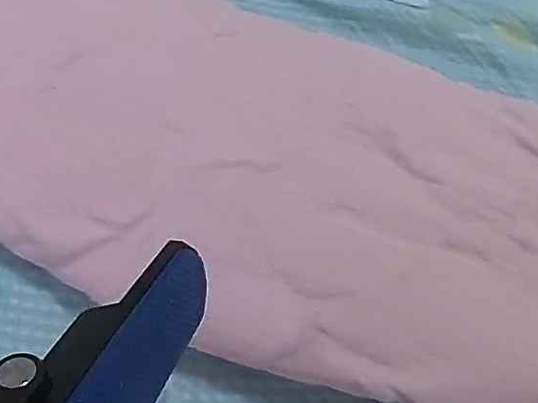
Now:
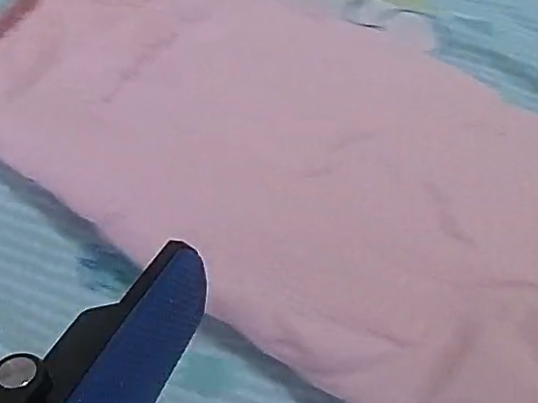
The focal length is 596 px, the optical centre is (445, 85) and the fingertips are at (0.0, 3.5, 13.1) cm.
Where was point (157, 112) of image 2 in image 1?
out of view
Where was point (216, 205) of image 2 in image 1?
out of view
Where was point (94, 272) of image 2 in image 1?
out of view
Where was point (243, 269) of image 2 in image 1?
out of view
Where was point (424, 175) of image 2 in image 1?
[144, 79]
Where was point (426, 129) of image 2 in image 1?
[149, 40]
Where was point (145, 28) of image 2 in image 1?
out of view
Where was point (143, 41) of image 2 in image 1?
out of view
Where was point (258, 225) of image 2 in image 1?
[7, 143]
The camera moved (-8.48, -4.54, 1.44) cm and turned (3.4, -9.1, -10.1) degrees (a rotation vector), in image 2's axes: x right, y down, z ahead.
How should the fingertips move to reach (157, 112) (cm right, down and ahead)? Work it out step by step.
Same point in image 1: out of view, so can't triangulate
Estimated depth ≈ 22.5 cm
Right of the camera ≈ -11.9 cm
Down from the camera ≈ 1.1 cm
From the fingertips = (right, down, depth) - fingertips = (-11.9, 1.1, 22.5) - (0.0, 3.5, 13.1) = (-11.9, -2.4, 9.4) cm
Between the fingers? no
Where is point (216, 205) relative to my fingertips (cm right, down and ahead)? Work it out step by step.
Same point in image 1: out of view, so can't triangulate
Estimated depth ≈ 21.0 cm
Right of the camera ≈ -8.6 cm
Down from the camera ≈ 4.5 cm
From the fingertips = (right, down, depth) - fingertips = (-8.6, 4.5, 21.0) - (0.0, 3.5, 13.1) = (-8.6, 1.0, 7.9) cm
Between the fingers? no
